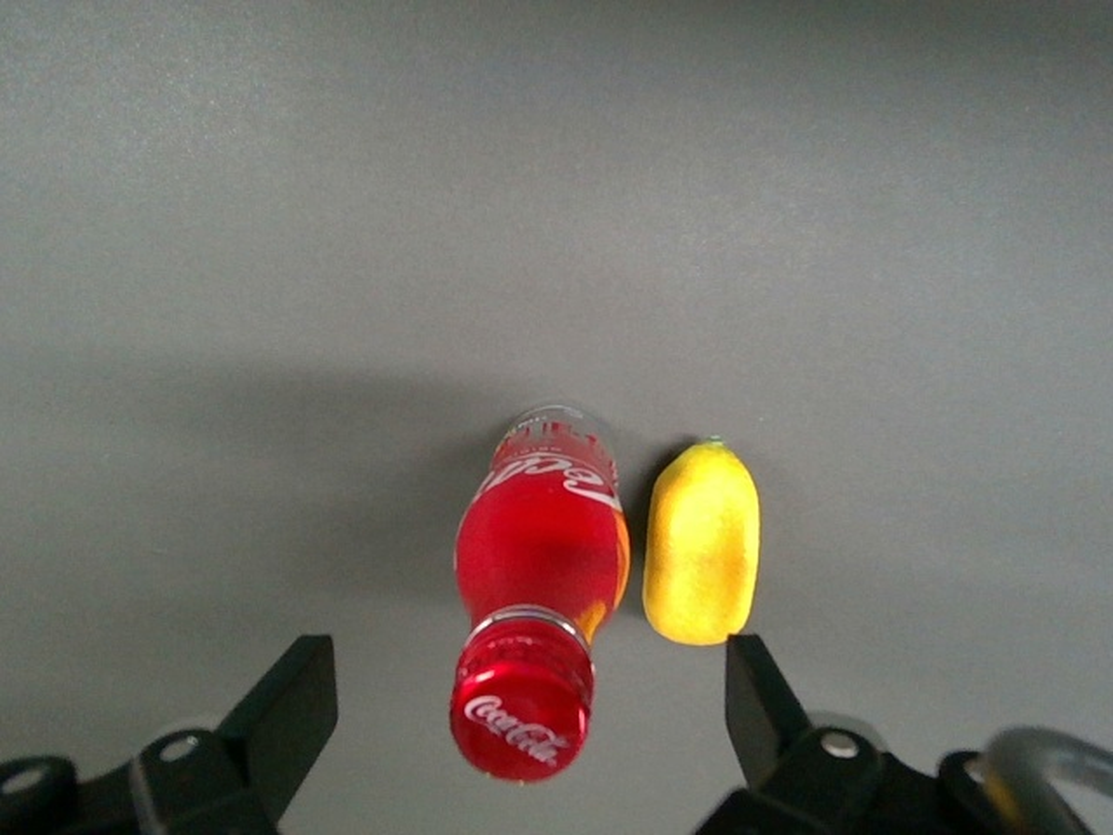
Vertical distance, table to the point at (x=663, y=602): 1.5 inches.
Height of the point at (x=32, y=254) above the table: 0.0 inches.
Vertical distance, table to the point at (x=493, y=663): 7.0 inches.
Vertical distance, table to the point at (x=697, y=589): 1.7 inches.
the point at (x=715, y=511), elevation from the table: 1.7 inches.
